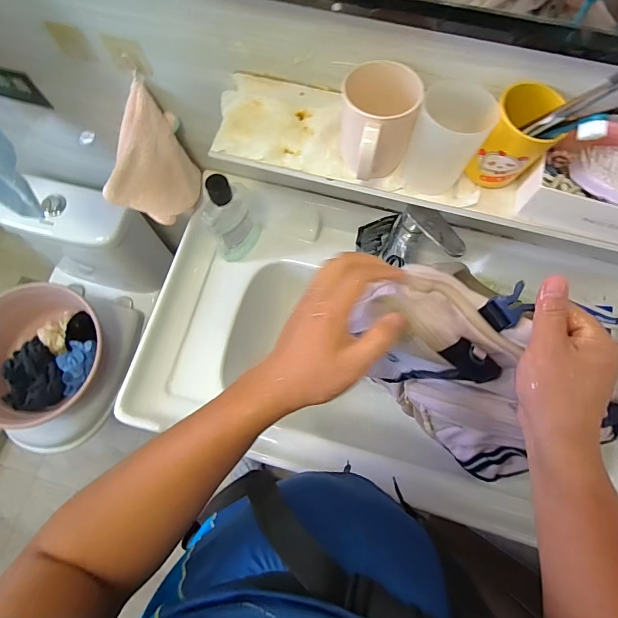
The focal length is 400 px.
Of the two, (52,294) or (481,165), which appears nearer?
(481,165)

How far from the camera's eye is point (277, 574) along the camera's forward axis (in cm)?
34.4

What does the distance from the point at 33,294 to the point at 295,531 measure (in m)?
1.068

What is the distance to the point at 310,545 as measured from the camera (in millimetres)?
346

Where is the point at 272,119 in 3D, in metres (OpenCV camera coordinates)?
(-0.049, -0.258, 0.518)

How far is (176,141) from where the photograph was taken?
2.118 ft

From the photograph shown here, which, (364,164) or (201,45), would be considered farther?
(201,45)

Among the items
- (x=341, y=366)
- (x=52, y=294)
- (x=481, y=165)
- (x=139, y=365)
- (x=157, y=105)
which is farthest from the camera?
(x=52, y=294)

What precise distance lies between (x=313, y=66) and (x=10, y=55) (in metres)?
0.512

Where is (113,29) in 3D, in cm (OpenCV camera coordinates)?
(-26.3, -37.8, 50.3)

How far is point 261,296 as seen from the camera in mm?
784

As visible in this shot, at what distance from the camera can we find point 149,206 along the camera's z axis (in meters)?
0.701

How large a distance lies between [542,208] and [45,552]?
1.937 feet

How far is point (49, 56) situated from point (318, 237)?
0.528m

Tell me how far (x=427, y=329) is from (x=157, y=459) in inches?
10.90

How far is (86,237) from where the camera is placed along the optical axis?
124.3cm

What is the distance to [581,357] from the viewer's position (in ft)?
1.064

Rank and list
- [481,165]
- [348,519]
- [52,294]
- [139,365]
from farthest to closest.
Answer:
[52,294] → [139,365] → [481,165] → [348,519]

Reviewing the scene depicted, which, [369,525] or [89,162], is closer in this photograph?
[369,525]

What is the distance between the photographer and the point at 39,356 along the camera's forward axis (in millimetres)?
1067

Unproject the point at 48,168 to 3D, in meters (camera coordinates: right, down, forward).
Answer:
(-0.690, -0.376, 1.018)

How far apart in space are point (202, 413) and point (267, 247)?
48.2 cm

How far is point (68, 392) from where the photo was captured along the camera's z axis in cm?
106.6
